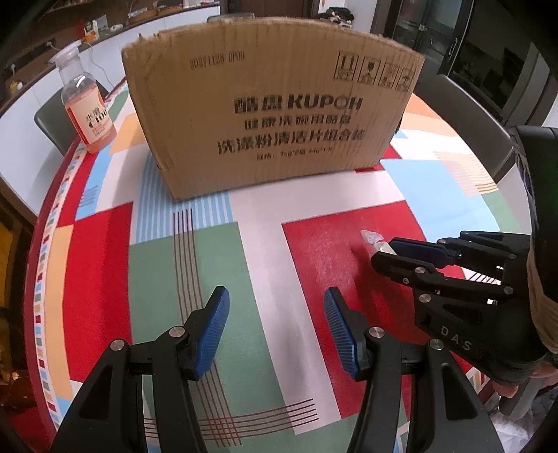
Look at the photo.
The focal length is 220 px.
Of the cardboard box at [272, 114] and the spot at pixel [430, 135], the one farther from the camera is the spot at pixel [430, 135].
The spot at pixel [309, 178] and the cardboard box at [272, 114] sit about 9.2 cm from each other.
The Euclidean distance from the spot at pixel [381, 80] to the spot at pixel [402, 233] measures 14.8 cm.
The 3D distance between the spot at pixel [348, 194] and the spot at pixel [430, 135] comes to 29.4 cm.
